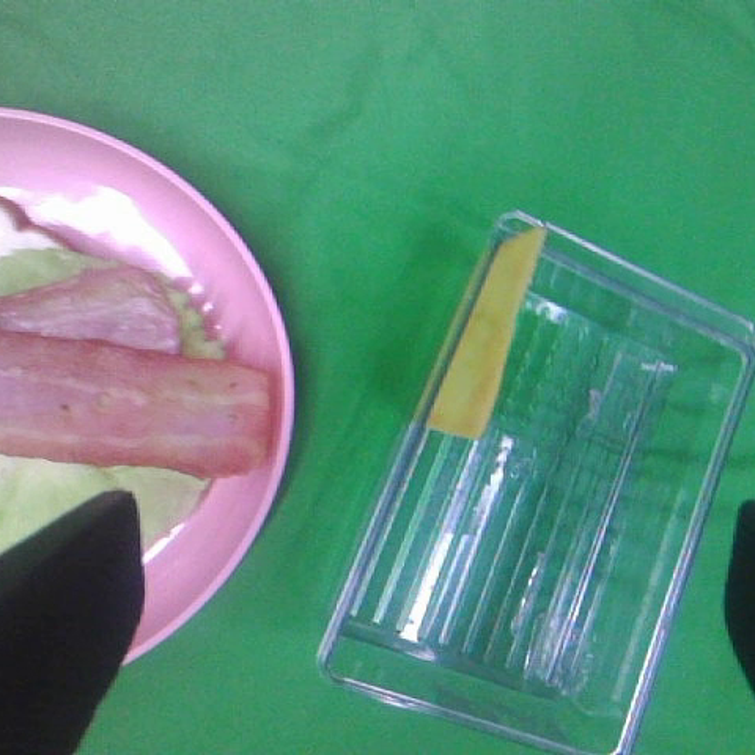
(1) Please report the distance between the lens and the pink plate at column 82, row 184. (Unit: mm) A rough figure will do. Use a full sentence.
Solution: The camera is separated from the pink plate at column 82, row 184 by 301 millimetres.
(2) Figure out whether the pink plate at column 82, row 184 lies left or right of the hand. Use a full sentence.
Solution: To bring the tool in line with the pink plate at column 82, row 184, nudge it left.
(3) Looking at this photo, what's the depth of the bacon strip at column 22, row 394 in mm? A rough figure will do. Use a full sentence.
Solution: As far as I can tell, the bacon strip at column 22, row 394 is 276 millimetres from the camera.
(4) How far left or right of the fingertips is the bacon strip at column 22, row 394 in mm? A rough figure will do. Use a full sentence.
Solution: Measured left/right from the fingertips, the bacon strip at column 22, row 394 sits 143 millimetres to the left.
